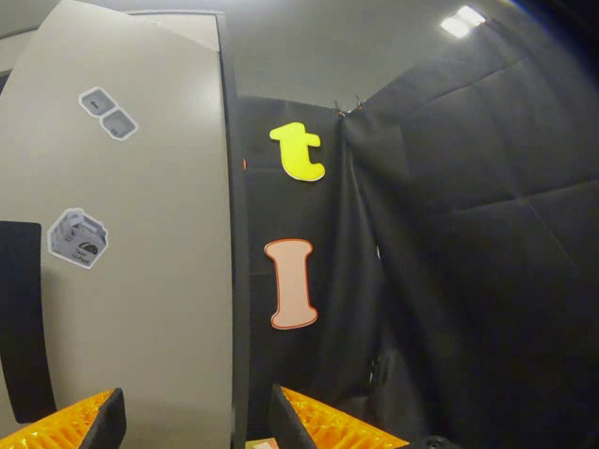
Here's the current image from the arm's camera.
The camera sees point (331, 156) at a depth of 49 inches.
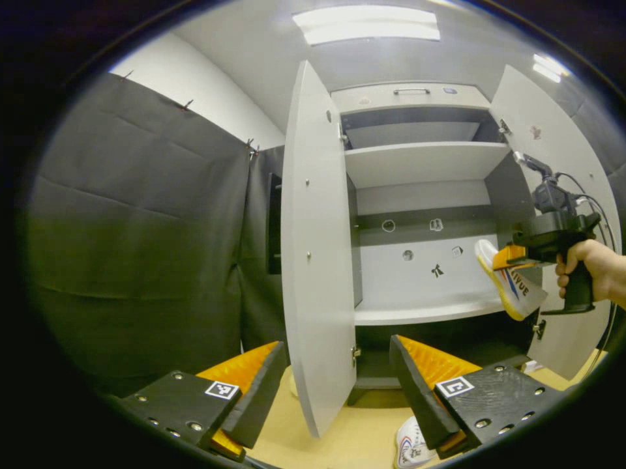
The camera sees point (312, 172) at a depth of 11 inches.
